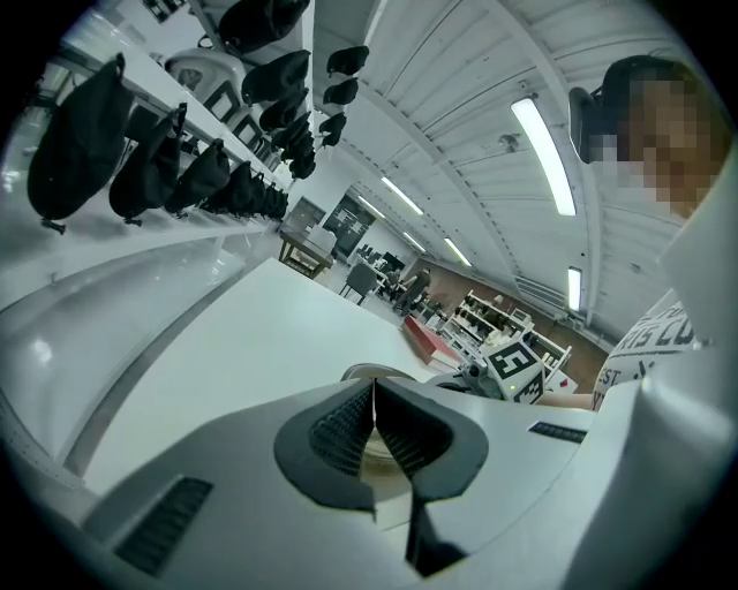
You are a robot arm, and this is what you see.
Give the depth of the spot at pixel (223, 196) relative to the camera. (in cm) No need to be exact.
~52 centimetres
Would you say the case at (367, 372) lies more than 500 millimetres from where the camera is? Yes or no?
no
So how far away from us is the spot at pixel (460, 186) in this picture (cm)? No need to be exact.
~236 centimetres
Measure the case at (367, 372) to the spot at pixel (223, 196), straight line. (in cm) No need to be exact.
~82 centimetres
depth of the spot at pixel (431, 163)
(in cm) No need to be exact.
~218 centimetres
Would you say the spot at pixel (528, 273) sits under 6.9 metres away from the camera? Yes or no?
yes
